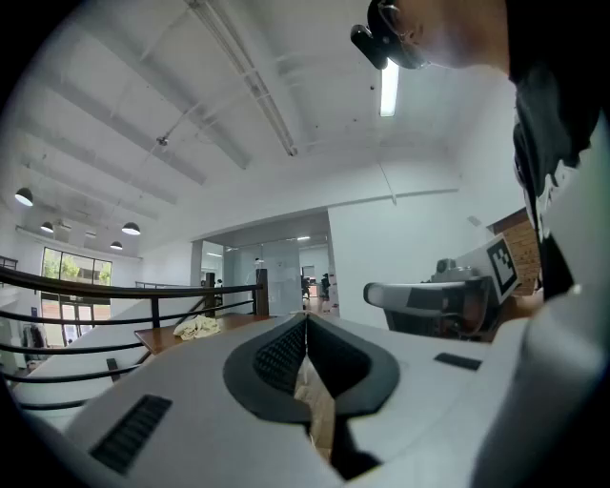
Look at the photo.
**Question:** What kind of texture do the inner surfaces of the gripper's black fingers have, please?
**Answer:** A raised, bumpy grid texture

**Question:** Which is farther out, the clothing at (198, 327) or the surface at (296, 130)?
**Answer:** the surface at (296, 130)

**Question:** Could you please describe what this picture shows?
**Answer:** A fisheye view from a gripper with black fingers shows a bright, white-walled indoor space with a high beamed ceiling, dark railings, hanging lamps, and a person close by at the upper right.

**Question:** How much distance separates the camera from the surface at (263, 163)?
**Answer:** 291 centimeters

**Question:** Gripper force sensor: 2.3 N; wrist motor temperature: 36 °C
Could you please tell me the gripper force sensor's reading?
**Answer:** 2.3 N

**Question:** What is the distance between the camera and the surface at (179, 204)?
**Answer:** 374 centimeters

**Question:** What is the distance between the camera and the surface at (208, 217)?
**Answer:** 312 centimeters

